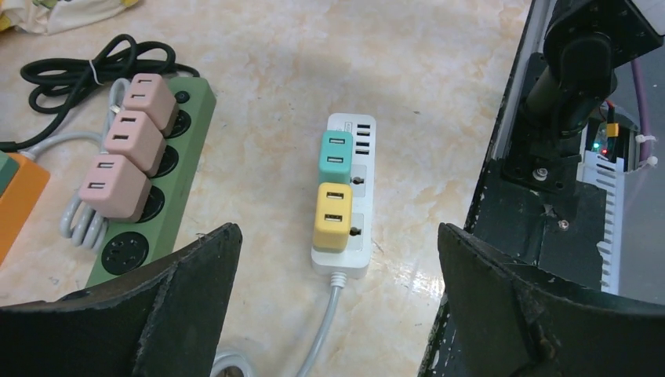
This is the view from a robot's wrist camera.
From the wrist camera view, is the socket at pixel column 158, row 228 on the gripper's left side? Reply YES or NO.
YES
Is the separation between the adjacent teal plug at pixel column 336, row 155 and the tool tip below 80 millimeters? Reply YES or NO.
NO
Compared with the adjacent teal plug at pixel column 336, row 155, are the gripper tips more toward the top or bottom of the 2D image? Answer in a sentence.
The gripper tips are closer to the bottom edge than the adjacent teal plug at pixel column 336, row 155.
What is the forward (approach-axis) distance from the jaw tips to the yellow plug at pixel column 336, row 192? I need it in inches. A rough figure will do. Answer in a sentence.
The forward distance from the fingertips along the tool axis to the yellow plug at pixel column 336, row 192 is 3 inches.
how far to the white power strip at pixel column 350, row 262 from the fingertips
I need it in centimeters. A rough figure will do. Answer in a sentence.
The distance from the fingertips to the white power strip at pixel column 350, row 262 is 13 centimeters.
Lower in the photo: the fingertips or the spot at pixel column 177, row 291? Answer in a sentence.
In the photo, the spot at pixel column 177, row 291 appears lower than the fingertips.
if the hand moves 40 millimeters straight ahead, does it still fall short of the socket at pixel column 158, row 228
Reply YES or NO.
YES
